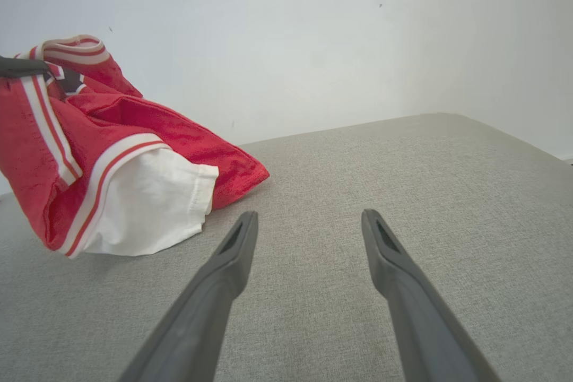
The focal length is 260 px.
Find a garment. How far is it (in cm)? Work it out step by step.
Pixel: (121, 173)
Edge pixels: (42, 240), (149, 101)
Size in the image = √((149 − 42)² + (240 − 101)²) = 175 px
Real size ≈ 15.1 cm
Distance = focal length × real size / size in the image = 260 × 15.1 / 175 = 22.4 cm
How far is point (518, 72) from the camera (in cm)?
65.1
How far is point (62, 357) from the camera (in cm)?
18.9
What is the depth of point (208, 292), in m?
0.072
